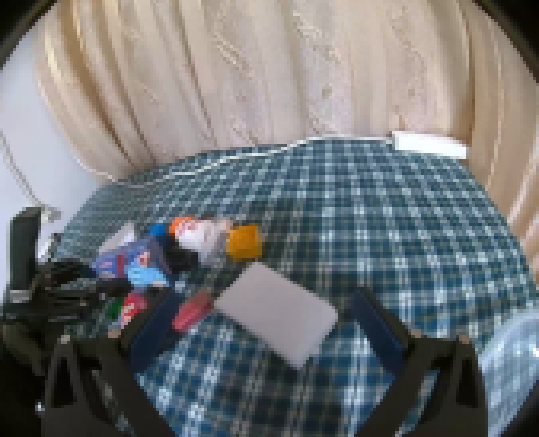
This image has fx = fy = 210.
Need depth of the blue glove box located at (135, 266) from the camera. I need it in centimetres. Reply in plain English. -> The camera sees the blue glove box located at (135, 266) at a depth of 18.2 cm.
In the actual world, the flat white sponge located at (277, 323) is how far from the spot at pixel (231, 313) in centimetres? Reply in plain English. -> distance from the flat white sponge located at (277, 323) to the spot at pixel (231, 313) is roughly 3.8 cm
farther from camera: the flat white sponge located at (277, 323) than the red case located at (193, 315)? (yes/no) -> No.
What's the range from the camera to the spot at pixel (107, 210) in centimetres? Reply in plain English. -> The range from the camera to the spot at pixel (107, 210) is 44.7 cm.
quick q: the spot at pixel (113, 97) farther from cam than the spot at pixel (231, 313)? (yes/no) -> Yes.
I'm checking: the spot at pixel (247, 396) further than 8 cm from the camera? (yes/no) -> Yes.
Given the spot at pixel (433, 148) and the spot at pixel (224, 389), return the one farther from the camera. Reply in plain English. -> Comparing the spot at pixel (433, 148) with the spot at pixel (224, 389), the object at greater depth is the spot at pixel (433, 148).
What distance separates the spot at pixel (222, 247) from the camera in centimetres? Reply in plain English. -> From where the picture was taken, the spot at pixel (222, 247) is about 24.1 cm away.
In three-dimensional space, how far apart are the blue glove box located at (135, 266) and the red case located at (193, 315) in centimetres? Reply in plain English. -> A straight line from the blue glove box located at (135, 266) to the red case located at (193, 315) would be 8.2 cm long.
